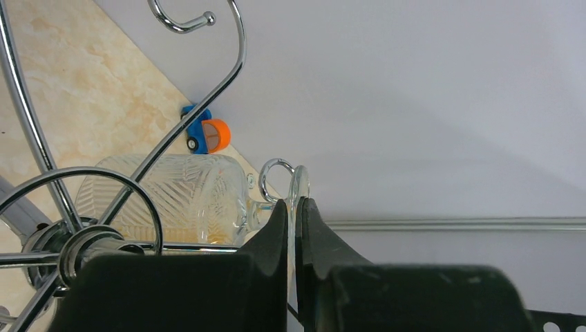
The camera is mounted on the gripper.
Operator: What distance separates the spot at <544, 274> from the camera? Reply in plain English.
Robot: 0.76 m from the camera.
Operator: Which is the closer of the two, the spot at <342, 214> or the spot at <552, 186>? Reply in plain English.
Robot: The spot at <552, 186>.
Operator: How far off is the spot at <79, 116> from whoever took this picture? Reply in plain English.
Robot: The spot at <79, 116> sits about 0.40 m away.
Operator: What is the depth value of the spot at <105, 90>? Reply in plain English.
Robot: That's 0.44 m.
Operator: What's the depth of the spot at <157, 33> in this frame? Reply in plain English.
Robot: About 0.47 m.
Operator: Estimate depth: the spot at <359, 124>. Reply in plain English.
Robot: Depth: 0.60 m.
